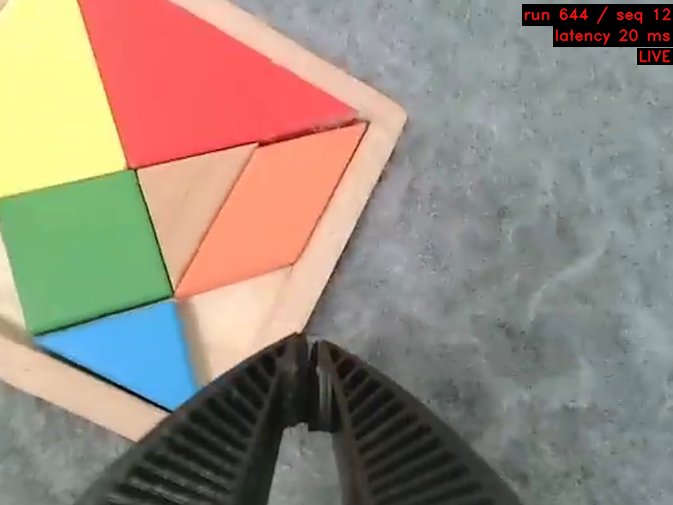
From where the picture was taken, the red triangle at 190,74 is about 16.4 cm away.
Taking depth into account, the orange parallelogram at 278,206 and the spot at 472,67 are 8.8 cm apart.
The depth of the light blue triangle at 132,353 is 15.0 cm.
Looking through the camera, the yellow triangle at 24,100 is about 15.4 cm away.
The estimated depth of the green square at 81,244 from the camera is 15.1 cm.
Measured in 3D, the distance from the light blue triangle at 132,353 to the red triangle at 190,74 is 7.9 cm.
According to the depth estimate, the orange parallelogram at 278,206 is 16.2 cm from the camera.
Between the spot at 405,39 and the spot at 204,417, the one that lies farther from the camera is the spot at 405,39.
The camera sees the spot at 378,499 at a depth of 8.4 cm.
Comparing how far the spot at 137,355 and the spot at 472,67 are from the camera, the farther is the spot at 472,67.
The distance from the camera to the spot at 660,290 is 19.7 cm.
